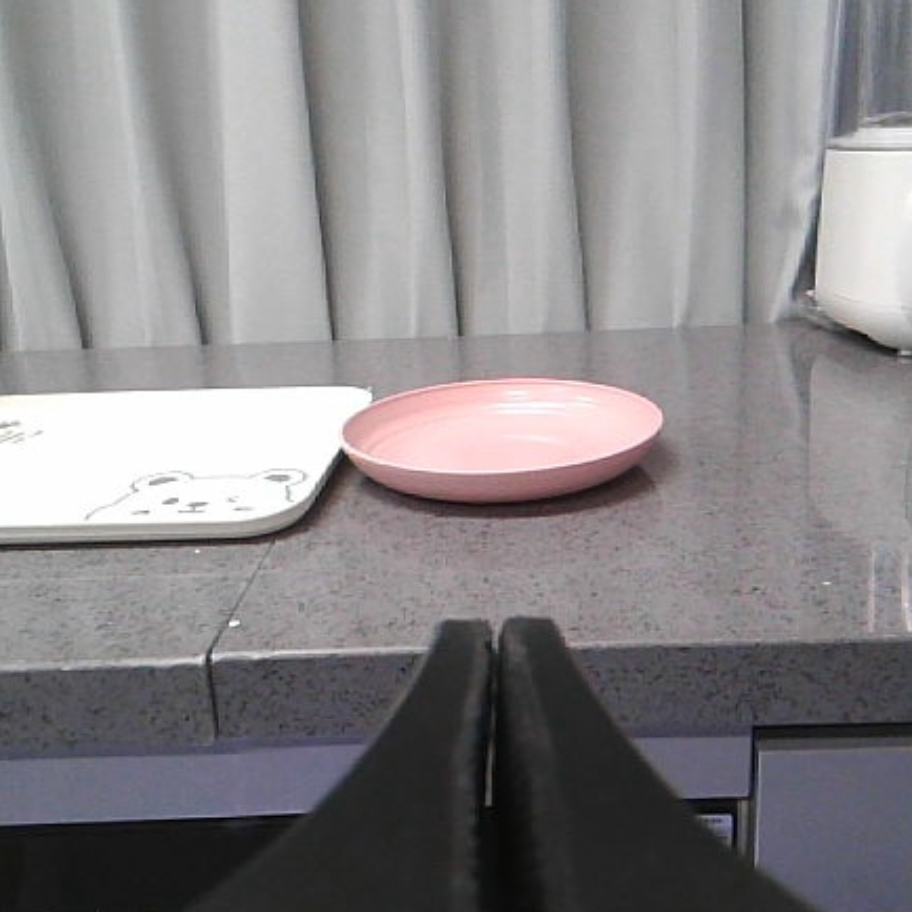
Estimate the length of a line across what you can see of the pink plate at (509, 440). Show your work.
Actual span ≈ 19.0 cm
Opposite edges: (343, 440), (652, 440)
Apparent span = 652 − 343 = 309 px
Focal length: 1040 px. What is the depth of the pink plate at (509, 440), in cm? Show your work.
Distance from the camera = focal length × actual span / apparent span = 1040 × 19.0 / 309 = 63.9 cm
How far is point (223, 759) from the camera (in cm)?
45.6
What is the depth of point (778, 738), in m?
0.454
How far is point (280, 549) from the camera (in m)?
0.535
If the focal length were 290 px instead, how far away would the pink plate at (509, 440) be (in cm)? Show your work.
Distance from the camera = focal length × actual span / apparent span = 290 × 19.0 / 309 = 17.8 cm
